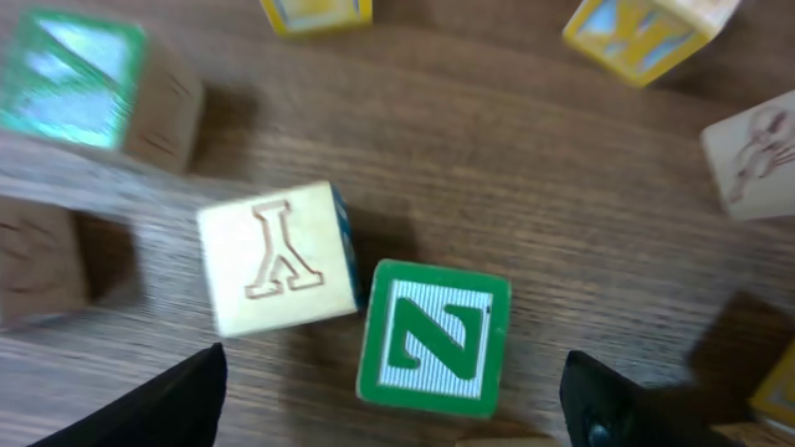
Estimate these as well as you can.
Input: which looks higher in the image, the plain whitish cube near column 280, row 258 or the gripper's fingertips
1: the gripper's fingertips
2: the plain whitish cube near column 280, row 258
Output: 2: the plain whitish cube near column 280, row 258
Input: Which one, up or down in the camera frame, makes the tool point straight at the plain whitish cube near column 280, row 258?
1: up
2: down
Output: 1: up
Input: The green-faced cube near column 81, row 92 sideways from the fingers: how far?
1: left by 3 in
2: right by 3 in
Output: 1: left by 3 in
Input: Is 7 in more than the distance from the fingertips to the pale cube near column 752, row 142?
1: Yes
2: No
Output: 1: Yes
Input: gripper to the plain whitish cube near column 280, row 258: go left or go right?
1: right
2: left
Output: 2: left
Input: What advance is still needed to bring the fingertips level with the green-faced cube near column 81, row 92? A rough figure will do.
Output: 1 in
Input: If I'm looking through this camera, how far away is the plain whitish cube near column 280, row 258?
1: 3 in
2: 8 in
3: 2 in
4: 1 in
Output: 1: 3 in
